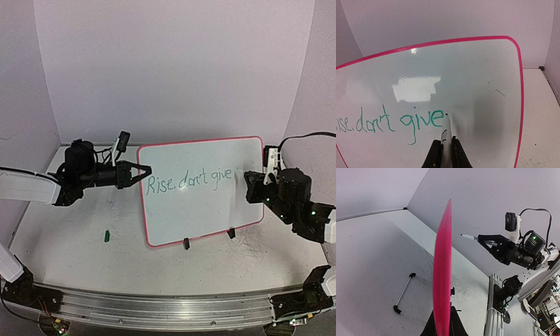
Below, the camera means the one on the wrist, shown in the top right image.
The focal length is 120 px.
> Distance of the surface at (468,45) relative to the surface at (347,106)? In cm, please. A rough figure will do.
approx. 24 cm
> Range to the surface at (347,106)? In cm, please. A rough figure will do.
approx. 17 cm
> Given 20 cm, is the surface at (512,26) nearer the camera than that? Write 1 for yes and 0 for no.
0
